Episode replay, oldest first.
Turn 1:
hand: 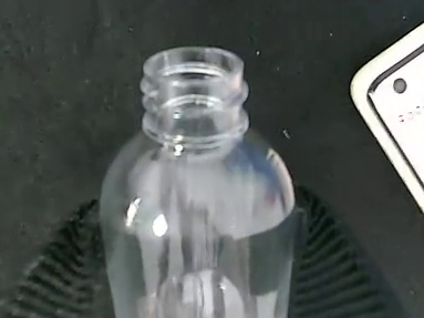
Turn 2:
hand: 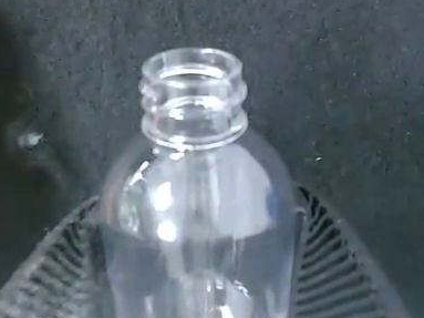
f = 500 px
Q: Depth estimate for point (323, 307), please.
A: about 9.3 cm
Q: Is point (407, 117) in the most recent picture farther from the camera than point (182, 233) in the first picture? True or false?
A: true
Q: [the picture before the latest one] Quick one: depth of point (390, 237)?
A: about 17.4 cm
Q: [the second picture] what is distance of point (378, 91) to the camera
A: about 17.8 cm
